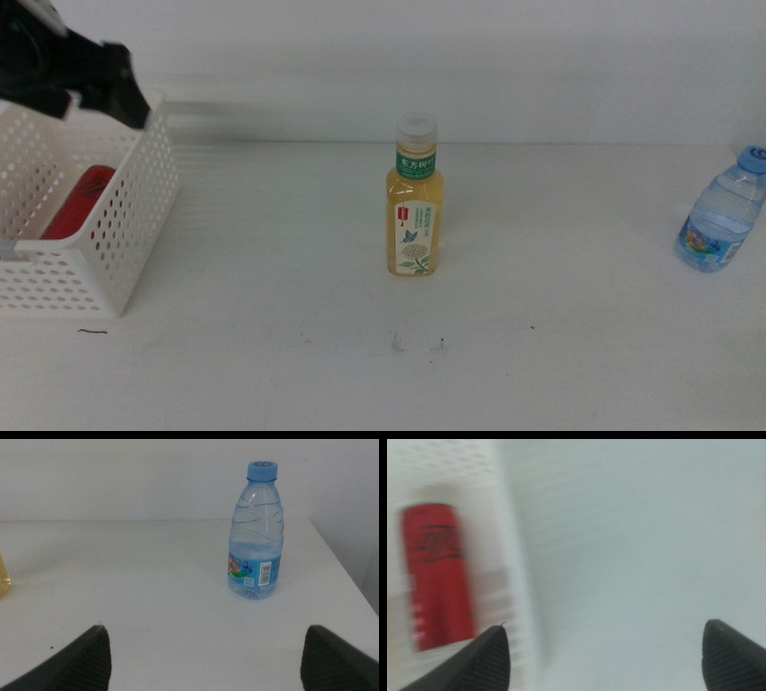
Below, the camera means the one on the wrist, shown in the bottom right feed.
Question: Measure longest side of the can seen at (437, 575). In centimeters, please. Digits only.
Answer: 14.2

